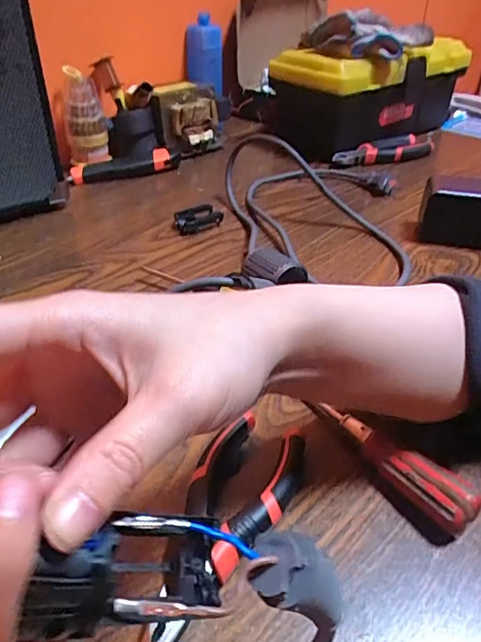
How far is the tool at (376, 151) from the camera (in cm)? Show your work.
Edges: (330, 161), (433, 143)
Actual size across the view ≈ 14.4 cm
Apparent size = √((433 − 330)² + (161 − 143)²) = 105 px
Focal length ≈ 500 px
Distance = focal length × actual size ÷ apparent size = 500 × 14.4 ÷ 105 = 68.6 cm
